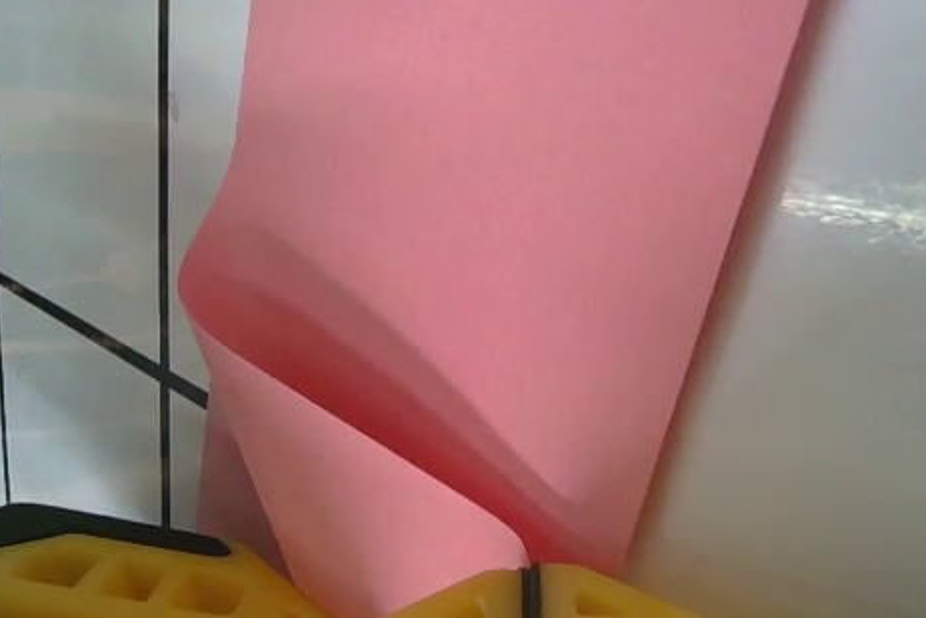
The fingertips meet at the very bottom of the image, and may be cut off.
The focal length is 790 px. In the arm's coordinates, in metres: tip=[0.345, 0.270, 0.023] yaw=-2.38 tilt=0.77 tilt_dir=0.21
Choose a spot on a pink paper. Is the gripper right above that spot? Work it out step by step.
Pink paper: at (523, 39)
Going straight down, the gripper lands at: (587, 582)
Error right in the image ≈ -0.006 m
Error up in the image ≈ 0.068 m
Image right, in the arm's axes = (cos(yaw), sin(yaw)) = (cos(-2.38), sin(-2.38)) = (-0.724, -0.690)
Image up, in the arm's axes = (-sin(yaw), cos(yaw)) = (0.690, -0.724)
Move = error right × image right + error up × image up = -0.006 × (-0.724, -0.690) + 0.068 × (0.690, -0.724) = (0.051, -0.045) m
New position = tip + move = (0.345, 0.270) + (0.051, -0.045) = (0.396, 0.225) m
Distance to move = √(0.051² + (-0.045)²) = 0.068 m
Lined up (within 0.02 m)? 0.068 ≥ 0.02, so no
